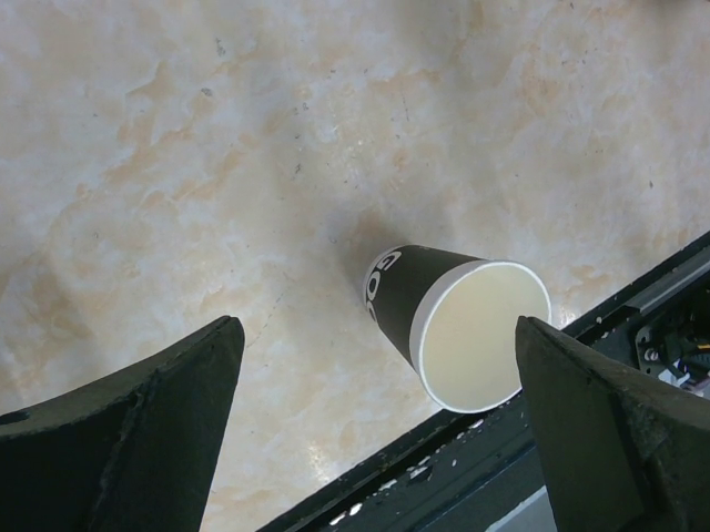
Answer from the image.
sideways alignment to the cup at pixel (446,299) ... right 4 cm
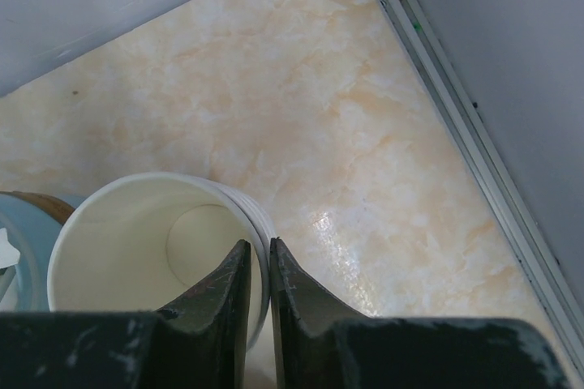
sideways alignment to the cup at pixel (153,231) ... left 6 cm
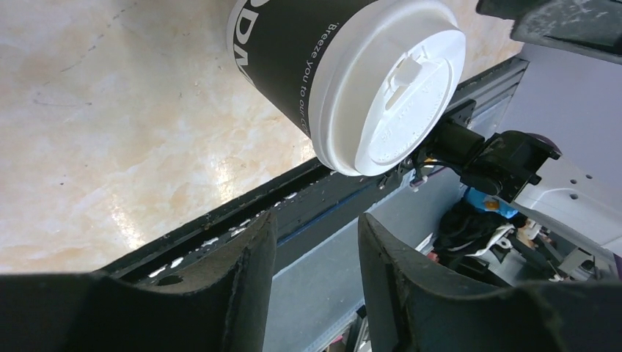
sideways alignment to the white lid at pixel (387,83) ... right 3 cm
